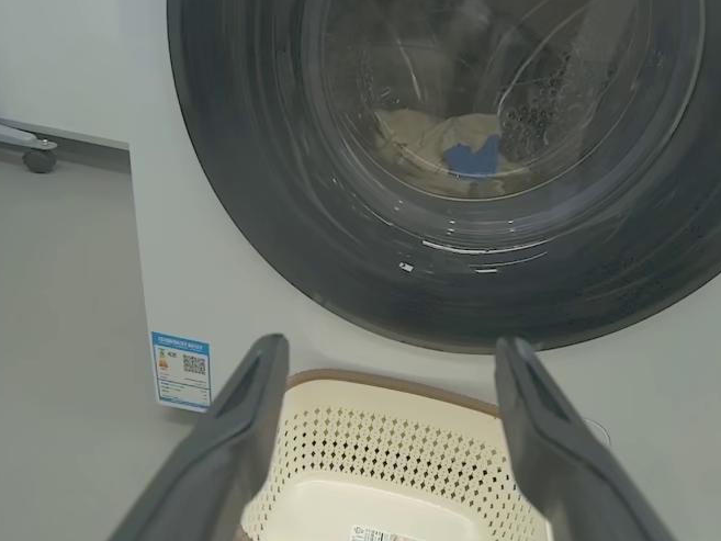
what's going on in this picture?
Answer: a gripper is held in front of a front-loading washing machine with some fabric inside, and there's a plastic basket below the door.
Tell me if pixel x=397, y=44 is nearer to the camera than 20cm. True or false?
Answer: False
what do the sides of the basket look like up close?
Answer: they're covered in rows of small diamond-shaped holes.
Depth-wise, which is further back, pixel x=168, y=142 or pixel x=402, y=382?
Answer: Pixel x=402, y=382
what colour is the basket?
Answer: cream with a brown rim
